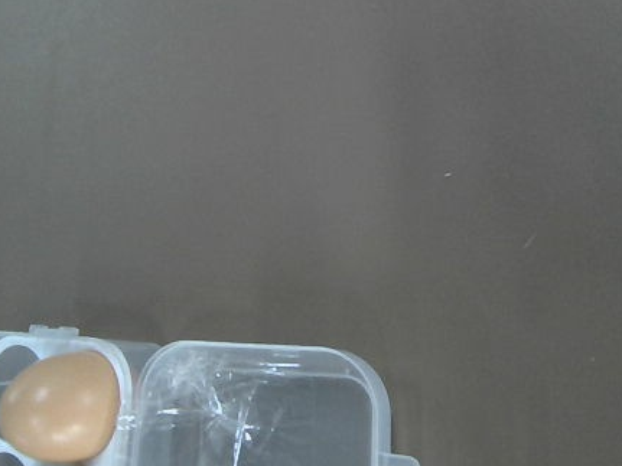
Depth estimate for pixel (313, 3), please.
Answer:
approximately 11.7 inches
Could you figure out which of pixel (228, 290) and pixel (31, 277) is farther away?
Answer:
pixel (31, 277)
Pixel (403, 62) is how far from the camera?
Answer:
approximately 10.7 inches
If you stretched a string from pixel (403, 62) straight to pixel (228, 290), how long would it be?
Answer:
approximately 4.9 inches
